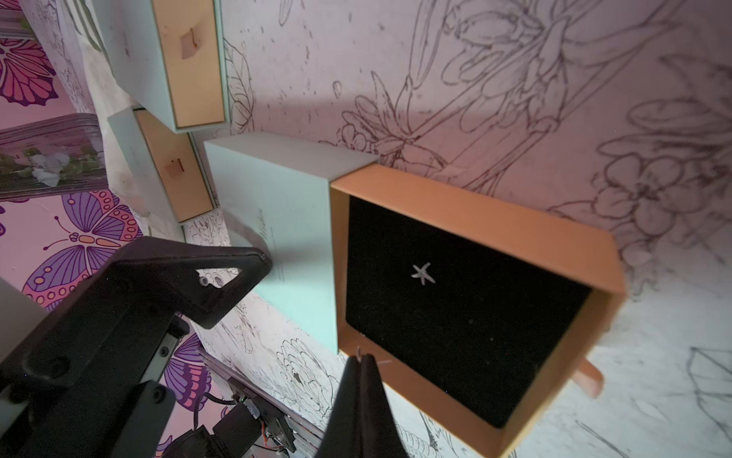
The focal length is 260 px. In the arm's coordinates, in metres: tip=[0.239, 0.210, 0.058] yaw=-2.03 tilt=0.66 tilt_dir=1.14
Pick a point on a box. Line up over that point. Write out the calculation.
Box: pixel (161, 37)
Going straight down, the gripper lands at: (402, 318)
Gap right in the image ≈ -0.139 m
Gap up in the image ≈ 0.107 m
Image right, in the arm's axes = (cos(yaw), sin(yaw)) = (cos(-2.03), sin(-2.03)) = (-0.443, -0.896)
Image up, in the arm's axes = (-sin(yaw), cos(yaw)) = (0.896, -0.443)
Move = gap right * image right + gap up * image up = -0.139 * (-0.443, -0.896) + 0.107 * (0.896, -0.443) = (0.157, 0.077) m
Target = tip + move = (0.239, 0.210) + (0.157, 0.077) = (0.396, 0.287) m
Length of the move = sqrt(0.157^2 + 0.077^2) = 0.175 m
Lined up already (within 0.02 m)? 0.175 >= 0.02, so no
